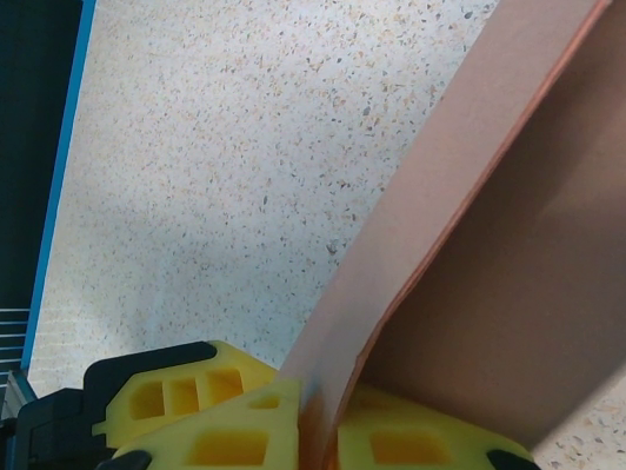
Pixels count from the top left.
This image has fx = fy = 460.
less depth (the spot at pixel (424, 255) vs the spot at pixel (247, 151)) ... the spot at pixel (424, 255)
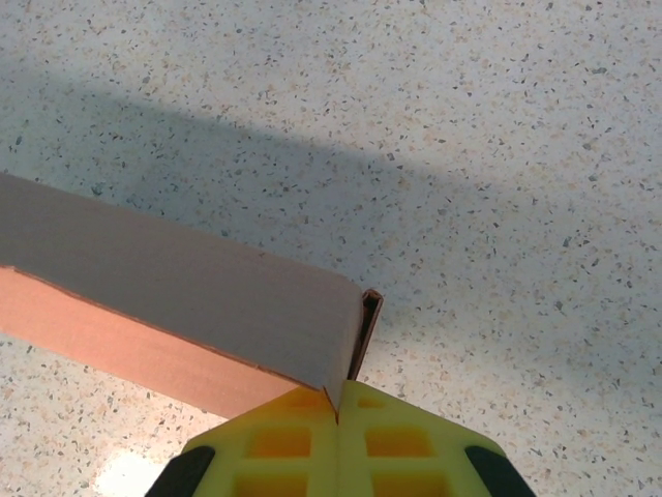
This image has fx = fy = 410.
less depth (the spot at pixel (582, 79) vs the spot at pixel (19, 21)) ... the spot at pixel (582, 79)
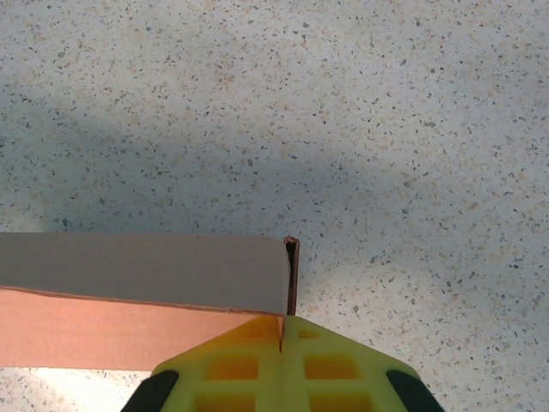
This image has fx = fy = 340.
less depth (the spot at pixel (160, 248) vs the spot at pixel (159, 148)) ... the spot at pixel (160, 248)
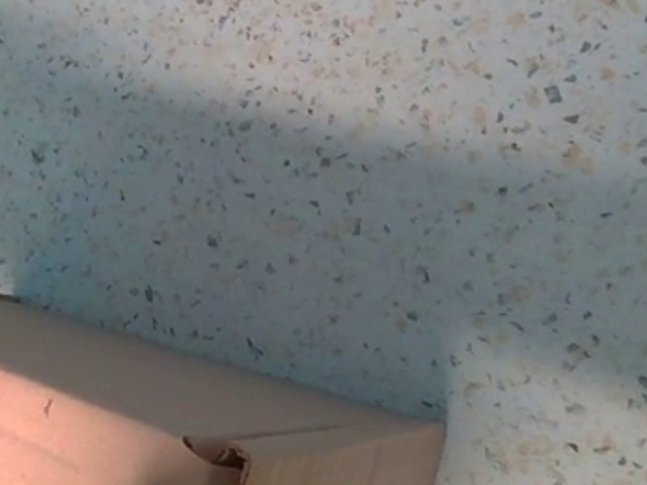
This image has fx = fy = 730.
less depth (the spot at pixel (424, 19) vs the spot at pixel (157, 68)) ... the spot at pixel (424, 19)
